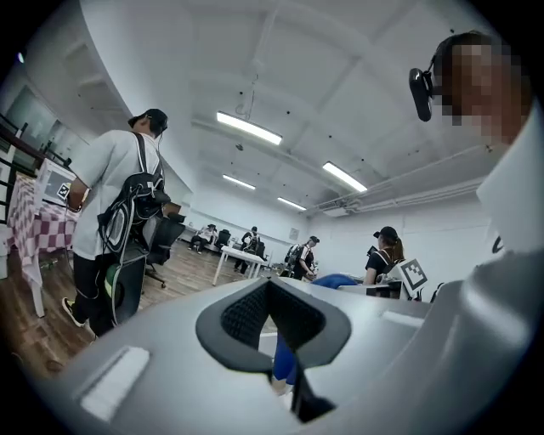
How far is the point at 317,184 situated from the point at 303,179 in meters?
0.536

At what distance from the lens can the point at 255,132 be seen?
6.528 ft

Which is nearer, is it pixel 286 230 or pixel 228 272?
pixel 228 272

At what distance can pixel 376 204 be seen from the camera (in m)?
2.703

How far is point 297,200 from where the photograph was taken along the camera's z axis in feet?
17.508

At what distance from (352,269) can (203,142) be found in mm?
6113

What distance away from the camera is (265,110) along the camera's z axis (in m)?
2.274

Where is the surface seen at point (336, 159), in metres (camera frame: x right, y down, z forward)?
(1.804, -1.455, 2.951)

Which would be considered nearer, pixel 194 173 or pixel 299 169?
pixel 299 169

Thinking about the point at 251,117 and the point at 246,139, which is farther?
the point at 246,139

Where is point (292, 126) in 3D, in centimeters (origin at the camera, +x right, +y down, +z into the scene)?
(57.5, -197.7, 248.6)

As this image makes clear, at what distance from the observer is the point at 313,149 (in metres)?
2.941

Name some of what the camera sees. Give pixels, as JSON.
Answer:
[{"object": "blue cloth", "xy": [286, 364]}]

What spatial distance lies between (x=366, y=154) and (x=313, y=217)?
13.486 feet

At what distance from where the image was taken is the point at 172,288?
4.861 feet

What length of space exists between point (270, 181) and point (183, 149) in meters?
3.175

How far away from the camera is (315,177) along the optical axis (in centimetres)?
358.5

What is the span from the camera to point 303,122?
2.324 m
